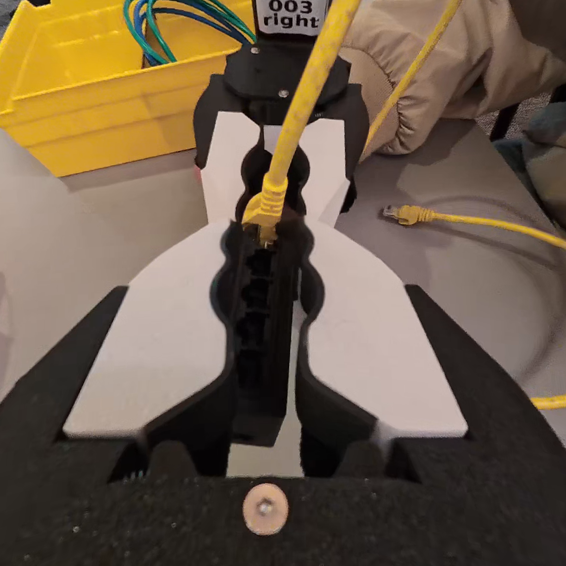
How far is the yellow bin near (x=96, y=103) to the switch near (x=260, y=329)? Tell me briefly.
About 30.2 centimeters.
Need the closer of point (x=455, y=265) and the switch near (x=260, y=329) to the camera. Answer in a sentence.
I'd say the switch near (x=260, y=329).
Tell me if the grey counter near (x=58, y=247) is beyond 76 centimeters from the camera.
No.
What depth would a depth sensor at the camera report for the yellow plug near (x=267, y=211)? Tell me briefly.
13.7 centimeters or so.
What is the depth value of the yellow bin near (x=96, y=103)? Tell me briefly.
32.1 centimeters or so.
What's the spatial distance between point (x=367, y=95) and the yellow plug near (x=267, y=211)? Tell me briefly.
Roughly 22.7 centimeters in a straight line.
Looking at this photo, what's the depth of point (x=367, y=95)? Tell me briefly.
30.3 centimeters.
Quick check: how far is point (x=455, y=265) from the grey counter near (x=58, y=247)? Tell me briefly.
Around 35.9 centimeters, point to point.
